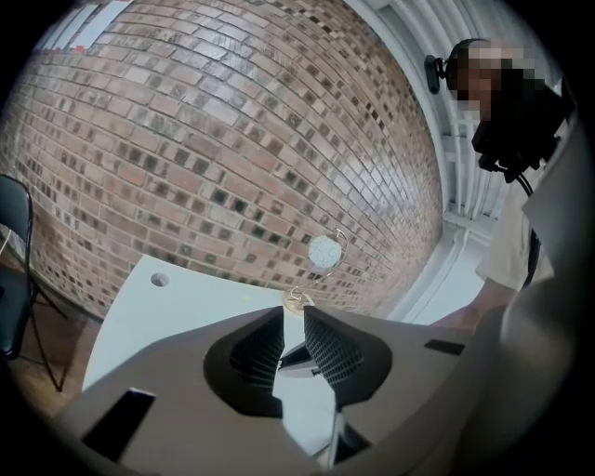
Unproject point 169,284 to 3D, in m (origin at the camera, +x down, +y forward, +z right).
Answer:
(0.153, 0.337, -0.386)

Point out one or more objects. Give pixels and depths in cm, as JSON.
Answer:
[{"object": "stand", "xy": [297, 299], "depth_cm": 64.0}]

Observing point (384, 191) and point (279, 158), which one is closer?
point (279, 158)

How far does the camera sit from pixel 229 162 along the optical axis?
404mm

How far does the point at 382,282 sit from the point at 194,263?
165.2 centimetres

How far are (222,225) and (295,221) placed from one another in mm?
290

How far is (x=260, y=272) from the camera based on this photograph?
2.072ft

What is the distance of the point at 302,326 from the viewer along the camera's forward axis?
0.528m

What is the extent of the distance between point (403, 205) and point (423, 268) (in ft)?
8.073

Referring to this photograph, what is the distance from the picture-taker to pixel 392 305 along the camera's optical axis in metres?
2.215

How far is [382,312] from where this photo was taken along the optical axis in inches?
81.43

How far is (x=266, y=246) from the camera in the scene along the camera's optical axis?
588 mm

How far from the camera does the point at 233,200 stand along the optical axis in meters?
0.460

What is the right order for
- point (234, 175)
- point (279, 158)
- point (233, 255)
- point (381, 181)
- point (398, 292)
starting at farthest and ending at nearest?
point (398, 292) > point (381, 181) > point (233, 255) > point (279, 158) > point (234, 175)

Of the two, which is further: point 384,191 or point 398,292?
point 398,292

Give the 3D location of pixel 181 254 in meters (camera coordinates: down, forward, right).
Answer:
(0.075, 0.450, -0.430)

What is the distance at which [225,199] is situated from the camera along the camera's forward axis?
447 millimetres

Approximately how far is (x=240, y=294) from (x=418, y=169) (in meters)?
1.489
